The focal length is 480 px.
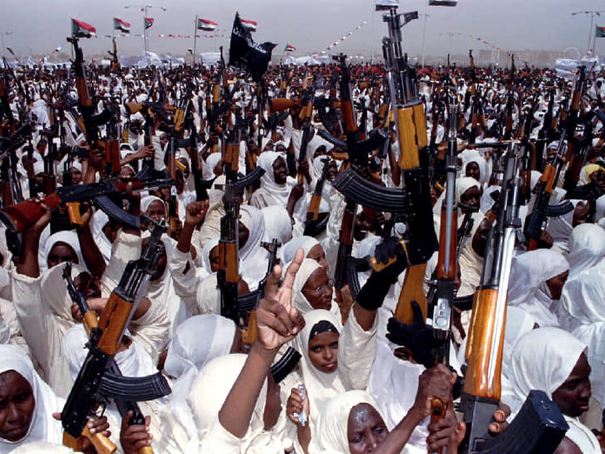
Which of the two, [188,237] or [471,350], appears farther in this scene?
[188,237]

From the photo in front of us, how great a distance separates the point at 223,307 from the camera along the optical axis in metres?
3.77

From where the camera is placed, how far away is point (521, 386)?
300 centimetres

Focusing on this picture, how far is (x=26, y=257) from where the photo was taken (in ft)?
10.8

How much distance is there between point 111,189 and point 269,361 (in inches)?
100

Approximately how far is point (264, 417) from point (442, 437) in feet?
2.86

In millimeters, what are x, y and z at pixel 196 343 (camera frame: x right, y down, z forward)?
(-711, 781, 3190)

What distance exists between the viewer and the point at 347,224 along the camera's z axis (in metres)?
4.57

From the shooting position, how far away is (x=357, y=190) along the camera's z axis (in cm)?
280

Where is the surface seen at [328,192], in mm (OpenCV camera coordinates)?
(435, -582, 7980)

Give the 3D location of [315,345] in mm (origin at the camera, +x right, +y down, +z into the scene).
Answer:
(90, 793, 3191)

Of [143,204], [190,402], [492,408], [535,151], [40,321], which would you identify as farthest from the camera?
[535,151]

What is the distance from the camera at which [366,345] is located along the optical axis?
9.17 ft

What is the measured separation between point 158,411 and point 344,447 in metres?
1.33

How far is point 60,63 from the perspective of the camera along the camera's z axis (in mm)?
39955

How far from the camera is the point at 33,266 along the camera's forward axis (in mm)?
3328

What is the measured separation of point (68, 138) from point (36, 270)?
9.77 m

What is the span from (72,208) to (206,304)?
1426mm

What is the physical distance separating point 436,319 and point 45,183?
17.4 feet

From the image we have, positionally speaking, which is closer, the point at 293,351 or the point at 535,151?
the point at 293,351

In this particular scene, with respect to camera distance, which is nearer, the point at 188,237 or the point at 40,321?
the point at 40,321

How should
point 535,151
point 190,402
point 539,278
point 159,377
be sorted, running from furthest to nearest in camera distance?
point 535,151 → point 539,278 → point 159,377 → point 190,402

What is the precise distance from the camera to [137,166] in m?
8.20
